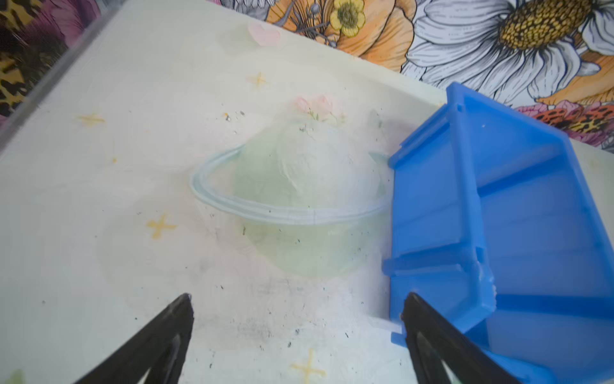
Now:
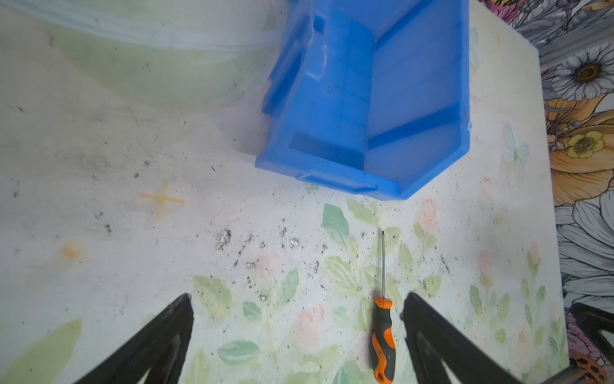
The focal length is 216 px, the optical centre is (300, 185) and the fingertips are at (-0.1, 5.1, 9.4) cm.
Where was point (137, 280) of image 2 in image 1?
out of view
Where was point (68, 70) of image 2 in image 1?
[251, 252]
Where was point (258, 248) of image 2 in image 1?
out of view
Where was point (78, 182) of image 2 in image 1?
[250, 352]
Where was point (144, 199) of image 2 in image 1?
[294, 371]
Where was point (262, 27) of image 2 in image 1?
[375, 196]
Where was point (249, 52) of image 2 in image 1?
[367, 217]
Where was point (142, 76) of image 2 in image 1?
[295, 250]
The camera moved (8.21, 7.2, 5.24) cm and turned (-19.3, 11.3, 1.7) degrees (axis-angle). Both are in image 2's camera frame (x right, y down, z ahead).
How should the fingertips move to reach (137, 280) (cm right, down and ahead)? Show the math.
Same point in image 1: out of view, so can't triangulate
Estimated depth ≈ 16.7 cm
Right of the camera ≈ -12.6 cm
Down from the camera ≈ 6.9 cm
Offset = (right, down, depth) − fingertips = (-12.6, 6.9, 16.7) − (-0.1, 5.1, 9.4) = (-12.5, 1.8, 7.3) cm
Would the fingertips close on that exact spot? no
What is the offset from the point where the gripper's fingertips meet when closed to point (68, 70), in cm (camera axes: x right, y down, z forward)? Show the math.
Same point in image 1: (251, 252)
Lens distortion: small
Without the rotation = (251, 252) rotated by (19.3, -11.3, -1.7) degrees = (208, 181)
Parallax in x = 208 − 68 = 140 px
Pixels from centre = 208 − 300 = -92 px
Depth = (focal length × move right − pixels from centre × move ahead) / parallax = (216 × 8.21 − (-92) × 5.24) / 140 = (1773.36 − (-482.08)) / 140 = 2255.44 / 140 = 16.1 cm
Right of the camera ≈ -17.3 cm
Down from the camera ≈ -8.0 cm
Offset = (right, down, depth) − fingertips = (-17.3, -8.0, 16.1) − (-0.1, 5.1, 9.4) = (-17.2, -13.1, 6.7) cm
Would the fingertips close on that exact spot? no
